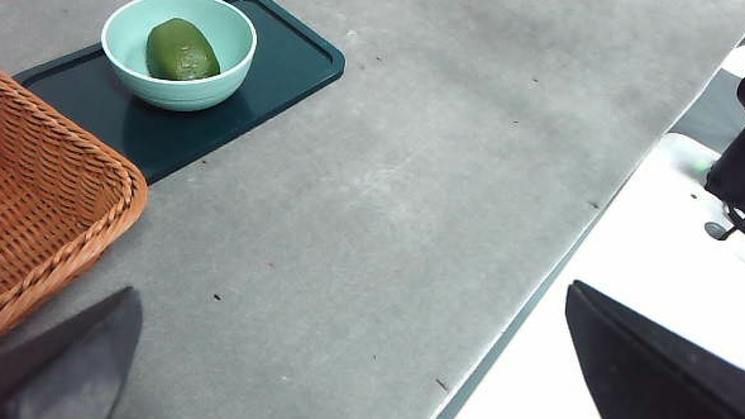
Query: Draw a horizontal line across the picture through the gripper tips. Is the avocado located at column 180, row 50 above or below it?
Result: above
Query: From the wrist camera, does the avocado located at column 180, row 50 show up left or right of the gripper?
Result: left
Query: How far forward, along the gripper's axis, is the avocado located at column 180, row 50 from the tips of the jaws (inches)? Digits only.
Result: 15.1
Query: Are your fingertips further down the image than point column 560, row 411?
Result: no
